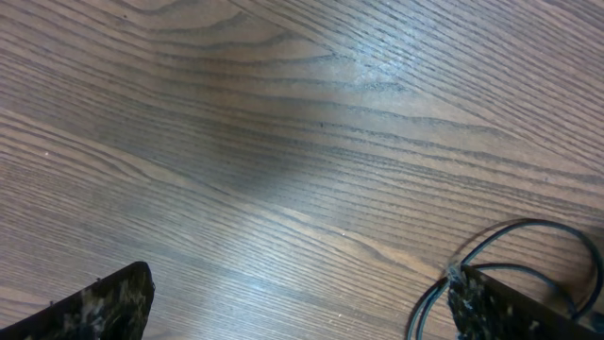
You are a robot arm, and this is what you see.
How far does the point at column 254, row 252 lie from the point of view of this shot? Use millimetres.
256 millimetres
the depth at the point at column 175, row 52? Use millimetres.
201 millimetres
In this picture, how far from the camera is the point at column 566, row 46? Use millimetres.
205 millimetres
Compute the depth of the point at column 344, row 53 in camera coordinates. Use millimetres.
203 millimetres
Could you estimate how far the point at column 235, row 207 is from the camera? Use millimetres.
241 millimetres
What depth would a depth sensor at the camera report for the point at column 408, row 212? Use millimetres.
246 millimetres
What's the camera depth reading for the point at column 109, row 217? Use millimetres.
243 millimetres
